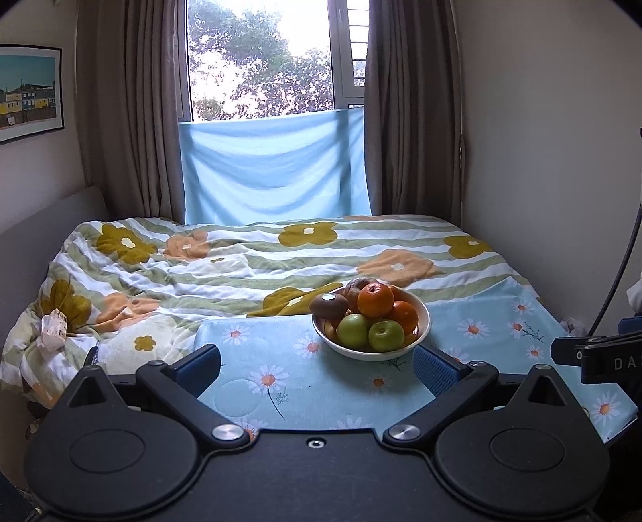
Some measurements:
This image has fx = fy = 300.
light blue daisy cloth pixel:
(280,385)
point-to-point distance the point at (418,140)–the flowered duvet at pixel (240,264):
114 centimeters.
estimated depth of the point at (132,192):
143 centimeters.
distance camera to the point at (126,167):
136 centimeters.
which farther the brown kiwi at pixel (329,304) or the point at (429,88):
The point at (429,88).
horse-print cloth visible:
NO.
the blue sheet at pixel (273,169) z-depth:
165 centimeters.
